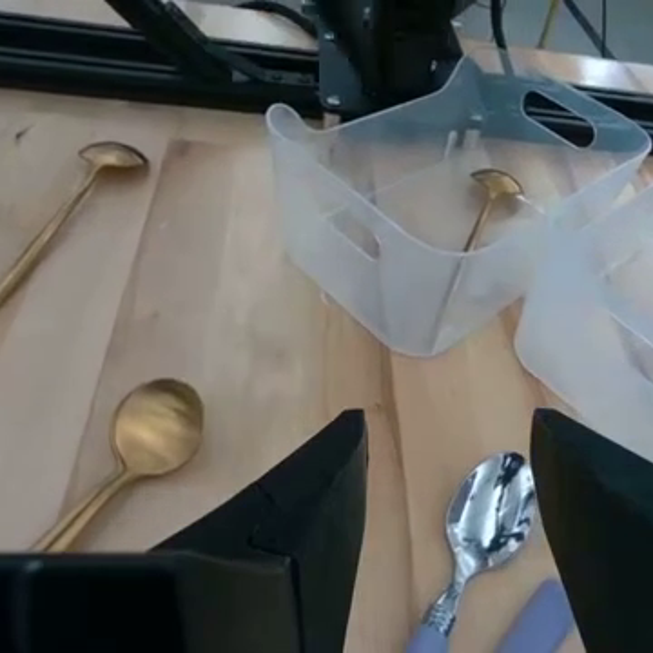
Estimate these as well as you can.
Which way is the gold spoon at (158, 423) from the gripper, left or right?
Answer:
Pretty sure it's left.
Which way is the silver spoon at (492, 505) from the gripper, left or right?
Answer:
Pretty sure it's right.
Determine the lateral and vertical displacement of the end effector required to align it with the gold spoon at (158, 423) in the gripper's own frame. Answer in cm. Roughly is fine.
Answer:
Move 11 cm to the left and 6 cm down.
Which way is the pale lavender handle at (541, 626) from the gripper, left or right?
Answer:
Pretty sure it's right.
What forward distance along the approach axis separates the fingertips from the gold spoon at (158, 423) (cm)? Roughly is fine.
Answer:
The gold spoon at (158, 423) is 11 cm ahead.
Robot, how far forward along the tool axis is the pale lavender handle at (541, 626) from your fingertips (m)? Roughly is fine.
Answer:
Roughly 0.08 m ahead of the tips.
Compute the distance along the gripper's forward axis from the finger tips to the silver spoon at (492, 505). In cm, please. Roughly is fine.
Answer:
The silver spoon at (492, 505): 11 cm.
